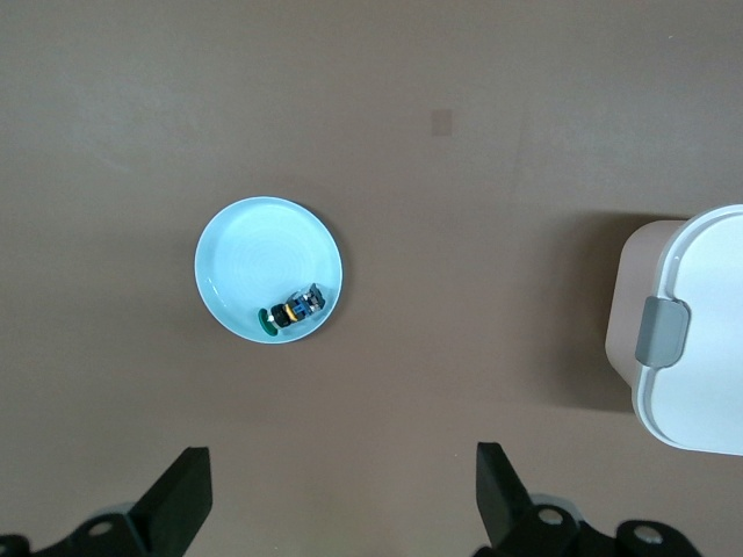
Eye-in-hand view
<question>Estimate how much forward motion is left before the fingertips draw even with the blue plate seen at 261,261. Report lengths in inches. Roughly is fine.</question>
<answer>16 in</answer>
<question>How far ahead along the tool axis is the box seen at 702,337 from the TCP in inches? Roughly is fine.</question>
<answer>9 in</answer>
<question>Give the two-axis move, ignoring depth, that centers the gripper on the blue plate seen at 261,261. Report lengths in inches. Roughly is fine.</question>
<answer>5 in left, 2 in up</answer>
<question>Lateral shift needed to align the end effector with the box seen at 702,337 in inches? Roughly is fine.</question>
<answer>12 in right</answer>
